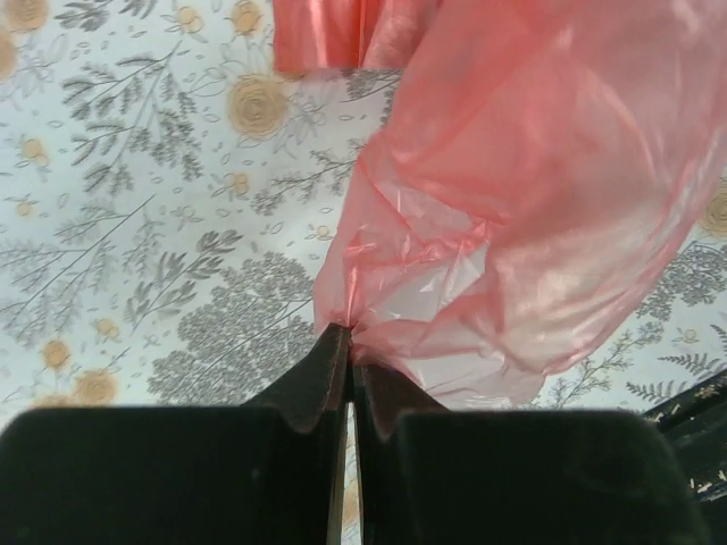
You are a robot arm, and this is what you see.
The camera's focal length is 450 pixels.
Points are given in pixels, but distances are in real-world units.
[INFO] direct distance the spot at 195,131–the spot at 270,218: 7.6 centimeters
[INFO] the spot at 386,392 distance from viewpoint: 8.6 centimeters
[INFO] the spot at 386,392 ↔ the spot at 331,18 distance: 25.7 centimeters
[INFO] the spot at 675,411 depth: 33.7 centimeters
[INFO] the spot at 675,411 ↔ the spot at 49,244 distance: 48.0 centimeters
